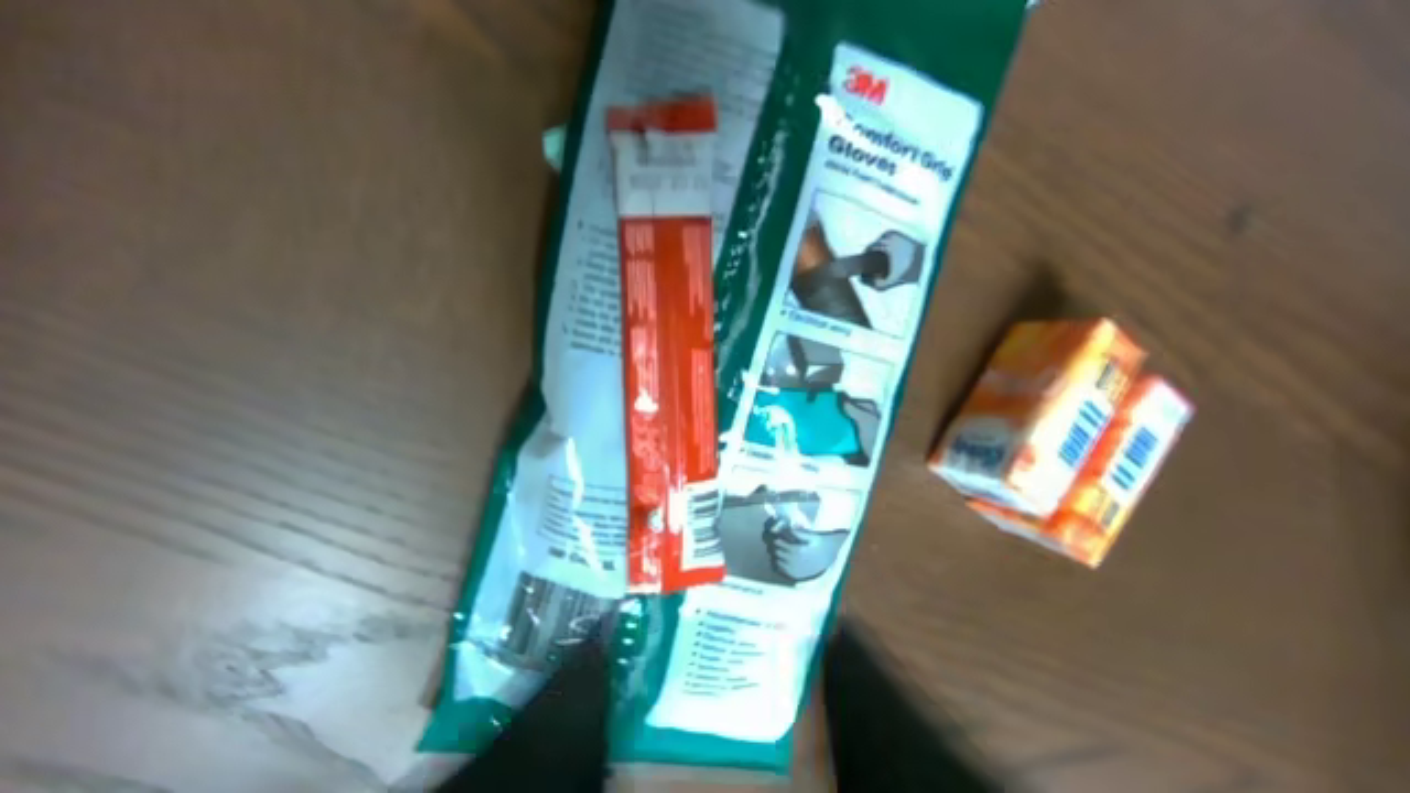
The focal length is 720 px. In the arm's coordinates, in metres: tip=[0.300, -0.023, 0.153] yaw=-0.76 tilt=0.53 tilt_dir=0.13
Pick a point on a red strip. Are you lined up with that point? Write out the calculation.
Red strip: pixel (668, 377)
Spot straight below the gripper: (556, 481)
Offset right in the picture ≈ 0.033 m
Offset up in the picture ≈ 0.032 m
Picture right, in the arm's axes = (cos(yaw), sin(yaw)) = (cos(-0.76), sin(-0.76)) = (0.725, -0.689)
Picture up, in the arm's axes = (-sin(yaw), cos(yaw)) = (0.689, 0.725)
Move = offset right × picture right + offset up × picture up = 0.033 × (0.725, -0.689) + 0.032 × (0.689, 0.725) = (0.046, 0.000) m
Target = tip + move = (0.300, -0.023) + (0.046, 0.000) = (0.346, -0.023) m
Distance to move = √(0.046² + 0.000²) = 0.046 m
Lined up (within 0.02 m)? 0.046 ≥ 0.02, so no
